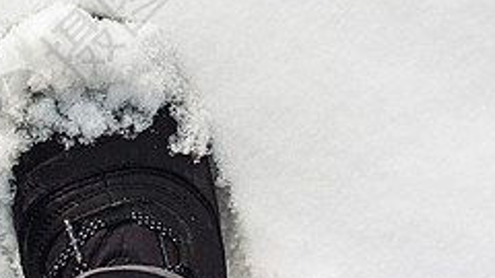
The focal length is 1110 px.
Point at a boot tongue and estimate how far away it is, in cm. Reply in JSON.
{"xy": [122, 248], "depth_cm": 62.6}
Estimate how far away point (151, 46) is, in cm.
63.4
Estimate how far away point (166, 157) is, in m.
0.654
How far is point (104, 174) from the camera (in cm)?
65.2
